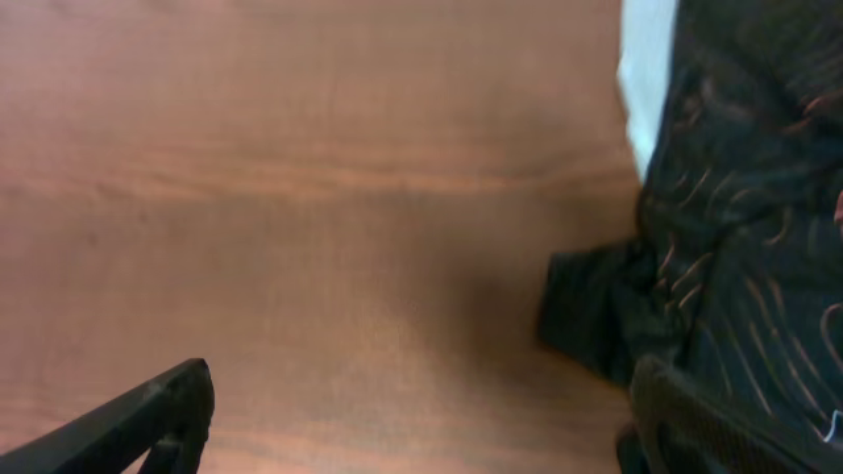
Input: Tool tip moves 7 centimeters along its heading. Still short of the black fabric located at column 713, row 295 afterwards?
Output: Yes.
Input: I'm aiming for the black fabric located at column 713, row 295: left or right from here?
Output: Right.
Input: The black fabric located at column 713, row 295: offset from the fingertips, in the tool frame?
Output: 17.6 centimeters to the right / 6.7 centimeters down / 14.6 centimeters forward.
